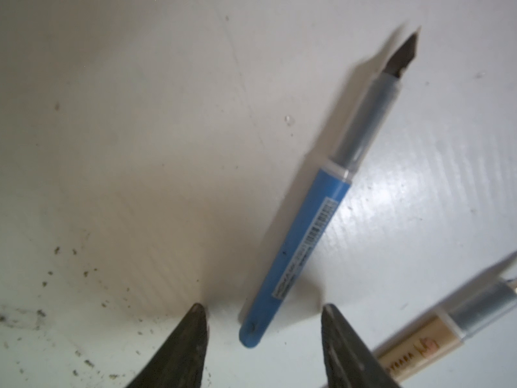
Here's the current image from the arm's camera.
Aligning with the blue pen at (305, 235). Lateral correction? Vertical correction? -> Right: 15 millimetres / up: 40 millimetres.
